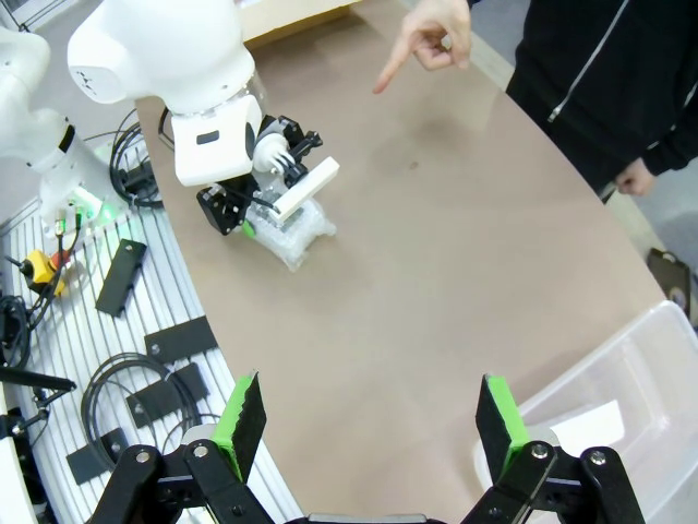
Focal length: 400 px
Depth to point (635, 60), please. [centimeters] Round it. 40
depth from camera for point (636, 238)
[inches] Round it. 48
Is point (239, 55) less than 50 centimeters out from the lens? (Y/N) Y.
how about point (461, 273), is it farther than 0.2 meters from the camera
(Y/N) Y.
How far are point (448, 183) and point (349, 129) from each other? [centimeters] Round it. 18
